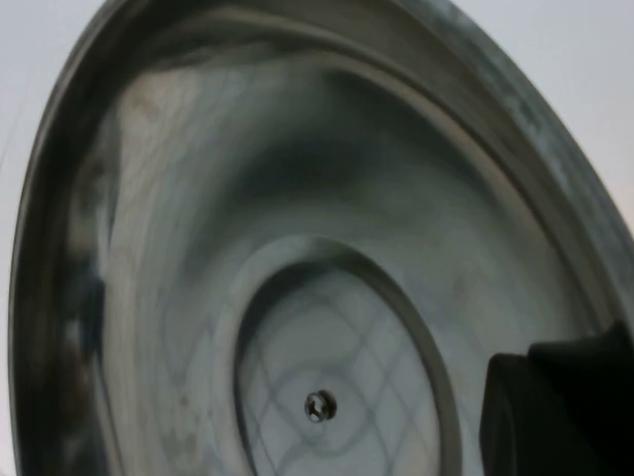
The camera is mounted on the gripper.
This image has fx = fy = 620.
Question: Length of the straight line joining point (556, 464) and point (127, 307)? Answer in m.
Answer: Roughly 0.126 m.

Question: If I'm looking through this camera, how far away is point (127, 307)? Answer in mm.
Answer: Roughly 171 mm.

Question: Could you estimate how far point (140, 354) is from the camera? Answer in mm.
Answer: Roughly 172 mm.

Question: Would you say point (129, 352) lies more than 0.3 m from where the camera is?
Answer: No.

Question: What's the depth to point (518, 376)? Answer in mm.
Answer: Roughly 99 mm.

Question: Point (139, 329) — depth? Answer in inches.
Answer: Roughly 6.8 in.

